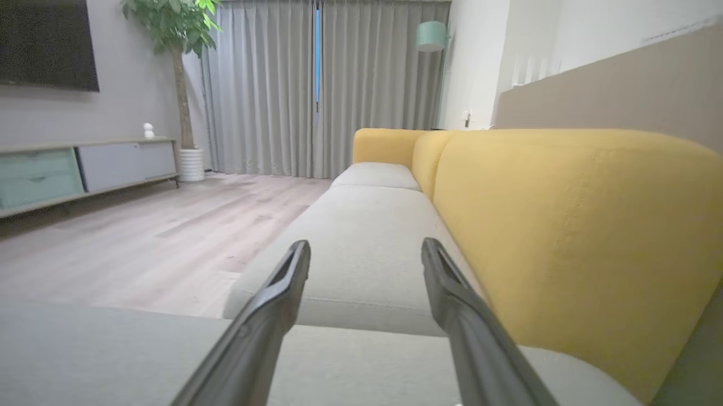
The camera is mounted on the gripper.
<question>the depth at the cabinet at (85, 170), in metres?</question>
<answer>1.821 metres</answer>
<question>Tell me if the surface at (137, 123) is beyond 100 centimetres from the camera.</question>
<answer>yep</answer>
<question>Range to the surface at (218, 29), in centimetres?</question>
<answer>302.0 centimetres</answer>
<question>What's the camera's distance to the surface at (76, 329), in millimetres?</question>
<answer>373 millimetres</answer>
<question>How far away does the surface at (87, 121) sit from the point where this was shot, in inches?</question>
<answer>83.5 inches</answer>
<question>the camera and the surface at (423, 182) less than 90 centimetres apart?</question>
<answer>nope</answer>
